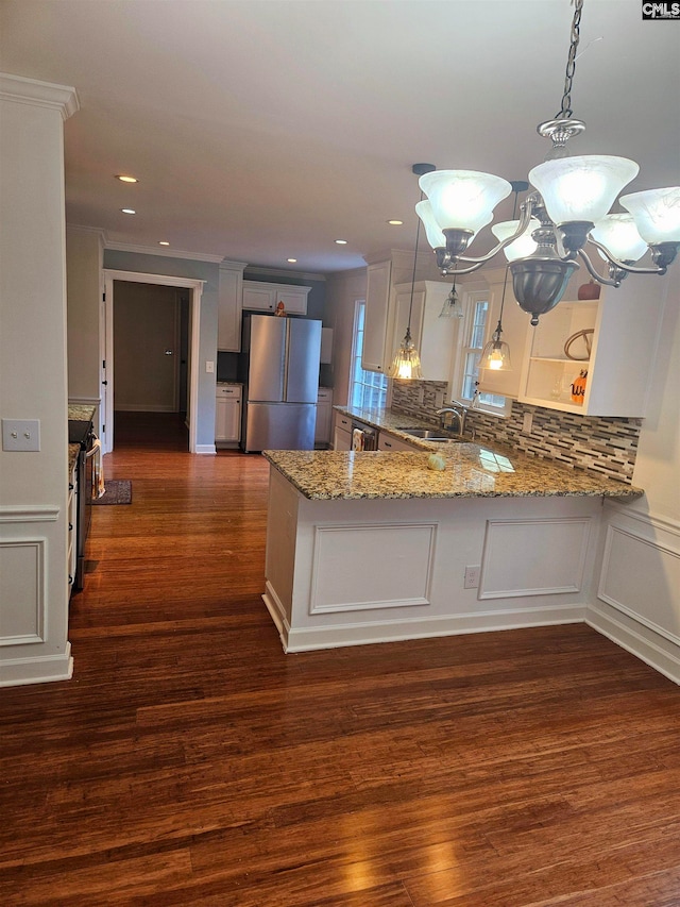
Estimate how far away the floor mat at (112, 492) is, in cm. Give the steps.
Edge pixels: (93, 501), (131, 501)
Physical size ≈ 35.4 cm
Size in the image = 131 - 93 = 38 px
Focal length ≈ 590 px
Depth = focal length × physical size / size in the image = 590 × 35.4 / 38 = 549.6 cm
